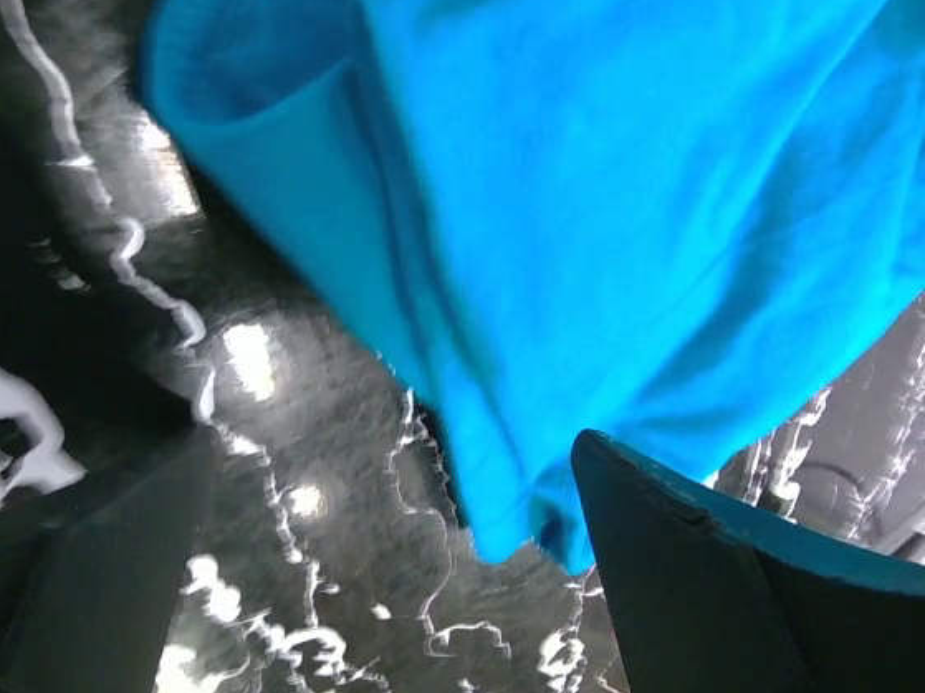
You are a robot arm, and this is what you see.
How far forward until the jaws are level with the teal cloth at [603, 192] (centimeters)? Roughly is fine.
About 5 cm.
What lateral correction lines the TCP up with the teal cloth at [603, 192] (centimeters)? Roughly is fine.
Right 5 cm.
